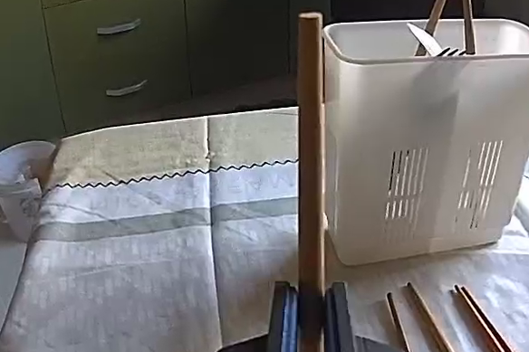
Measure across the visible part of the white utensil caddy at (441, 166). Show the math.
True size: about 16.3 cm
Edges: (438, 25), (444, 252)
Size in pixels = sqrt((444 - 438)^2 + (252 - 25)^2) = 227 px
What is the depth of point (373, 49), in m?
0.361
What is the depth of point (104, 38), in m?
1.693
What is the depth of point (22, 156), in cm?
151.1
